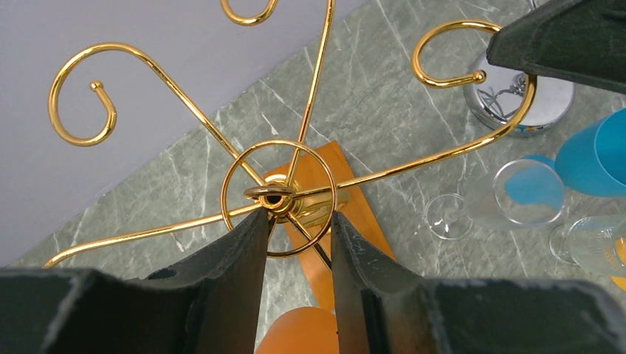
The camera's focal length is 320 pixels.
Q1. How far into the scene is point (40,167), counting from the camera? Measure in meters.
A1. approx. 0.408 meters

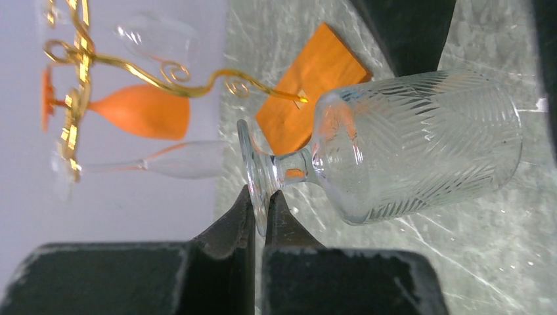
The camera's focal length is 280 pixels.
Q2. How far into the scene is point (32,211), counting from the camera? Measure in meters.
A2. approx. 0.477 meters

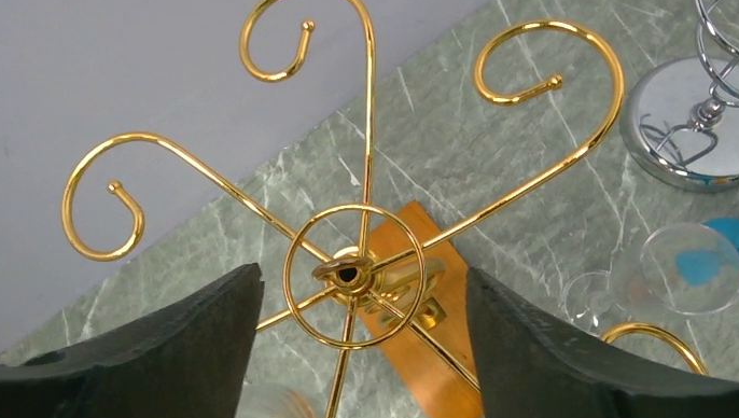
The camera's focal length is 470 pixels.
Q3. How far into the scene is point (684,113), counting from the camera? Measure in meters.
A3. approx. 0.466 meters

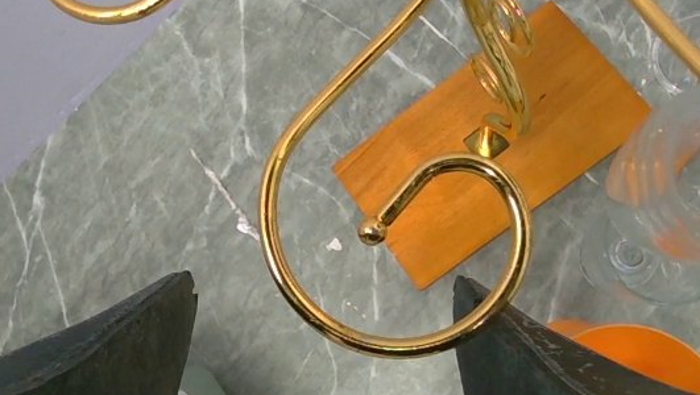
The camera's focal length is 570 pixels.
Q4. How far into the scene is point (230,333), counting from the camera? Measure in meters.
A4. approx. 0.471 meters

